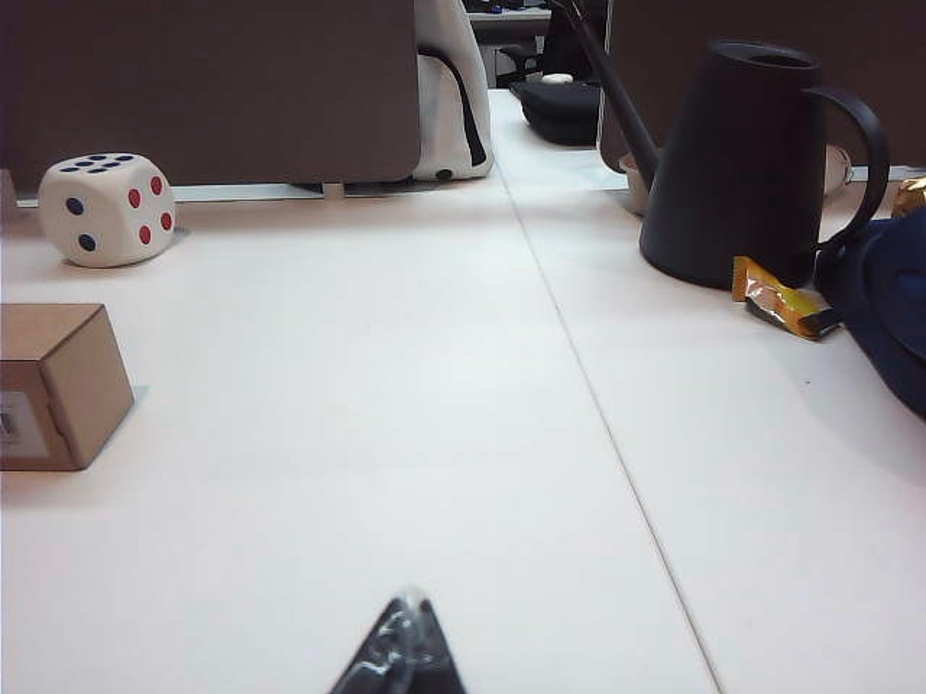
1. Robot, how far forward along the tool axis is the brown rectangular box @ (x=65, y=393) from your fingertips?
20 centimetres
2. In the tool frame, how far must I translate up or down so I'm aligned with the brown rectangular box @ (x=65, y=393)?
11 centimetres down
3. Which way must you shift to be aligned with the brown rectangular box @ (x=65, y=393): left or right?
Left
